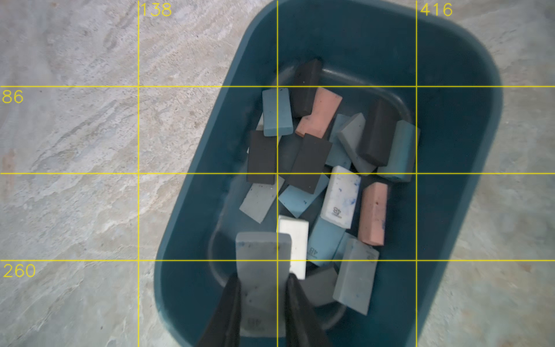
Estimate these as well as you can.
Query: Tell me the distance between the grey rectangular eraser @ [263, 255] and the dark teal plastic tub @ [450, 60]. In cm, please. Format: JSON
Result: {"value_cm": 16.8}
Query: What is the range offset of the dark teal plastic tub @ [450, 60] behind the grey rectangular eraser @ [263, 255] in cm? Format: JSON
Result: {"value_cm": 4.5}
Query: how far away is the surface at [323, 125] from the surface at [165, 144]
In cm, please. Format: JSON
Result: {"value_cm": 16.4}
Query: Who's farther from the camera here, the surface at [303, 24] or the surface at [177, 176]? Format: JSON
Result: {"value": "surface at [177, 176]"}
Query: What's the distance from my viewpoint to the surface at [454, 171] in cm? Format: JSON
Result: {"value_cm": 12.2}
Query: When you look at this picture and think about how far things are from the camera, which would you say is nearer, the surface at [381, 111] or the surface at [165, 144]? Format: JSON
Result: {"value": "surface at [381, 111]"}
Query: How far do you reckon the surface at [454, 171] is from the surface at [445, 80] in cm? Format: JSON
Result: {"value_cm": 6.3}
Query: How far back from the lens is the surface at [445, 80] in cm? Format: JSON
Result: {"value_cm": 13.8}
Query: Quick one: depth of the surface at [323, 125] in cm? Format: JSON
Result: {"value_cm": 17.6}
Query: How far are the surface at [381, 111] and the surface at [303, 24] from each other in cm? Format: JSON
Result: {"value_cm": 9.0}
